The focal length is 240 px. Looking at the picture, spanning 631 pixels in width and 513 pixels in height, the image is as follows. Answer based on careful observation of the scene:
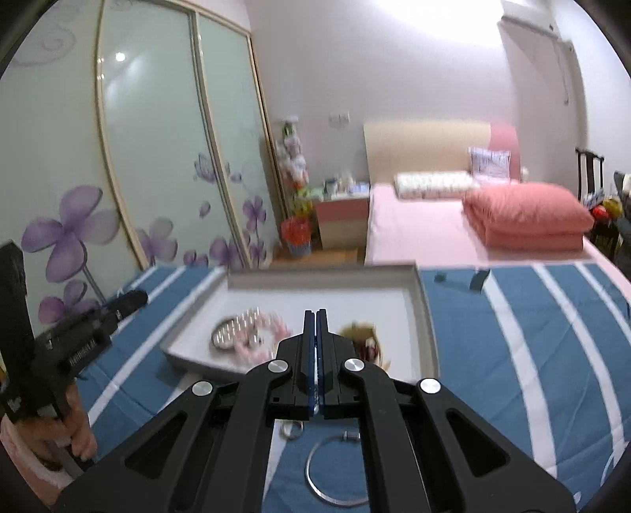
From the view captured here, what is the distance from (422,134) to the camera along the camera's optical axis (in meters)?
1.721

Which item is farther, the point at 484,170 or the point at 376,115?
the point at 376,115

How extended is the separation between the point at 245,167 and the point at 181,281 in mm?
1493

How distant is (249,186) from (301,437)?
186.3 centimetres

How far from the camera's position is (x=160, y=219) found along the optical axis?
40.91 inches

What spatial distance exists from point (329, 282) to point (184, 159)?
49.32 inches

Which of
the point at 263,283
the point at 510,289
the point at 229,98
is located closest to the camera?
the point at 510,289

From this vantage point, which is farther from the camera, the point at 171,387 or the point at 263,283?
the point at 263,283

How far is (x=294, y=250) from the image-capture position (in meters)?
2.080

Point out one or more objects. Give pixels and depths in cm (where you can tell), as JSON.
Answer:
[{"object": "tray", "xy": [427, 315], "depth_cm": 25.0}, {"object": "wardrobe door", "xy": [120, 56]}]

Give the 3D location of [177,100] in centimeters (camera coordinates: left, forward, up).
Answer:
(80.5, 103.4, 91.1)

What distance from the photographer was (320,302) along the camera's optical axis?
1.165 feet

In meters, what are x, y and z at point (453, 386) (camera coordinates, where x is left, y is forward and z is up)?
(-0.139, 0.190, -0.130)

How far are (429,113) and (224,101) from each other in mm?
1661

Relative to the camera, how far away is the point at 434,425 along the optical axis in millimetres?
48

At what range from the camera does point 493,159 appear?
1518 mm

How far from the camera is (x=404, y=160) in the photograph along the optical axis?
1.858 m

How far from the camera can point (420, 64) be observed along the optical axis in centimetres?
145.5
